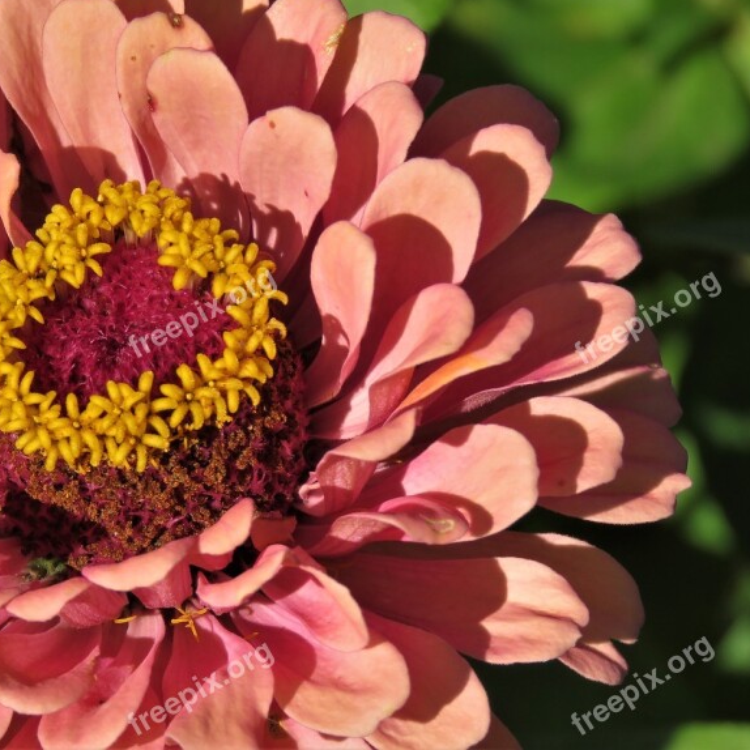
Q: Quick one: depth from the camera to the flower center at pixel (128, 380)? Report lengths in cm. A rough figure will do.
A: 12 cm
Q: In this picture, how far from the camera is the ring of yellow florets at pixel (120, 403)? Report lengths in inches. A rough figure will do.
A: 5 in
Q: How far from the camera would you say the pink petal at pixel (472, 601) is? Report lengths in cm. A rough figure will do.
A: 12 cm
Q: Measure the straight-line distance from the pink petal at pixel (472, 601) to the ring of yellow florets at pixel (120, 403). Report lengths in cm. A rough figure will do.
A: 3 cm
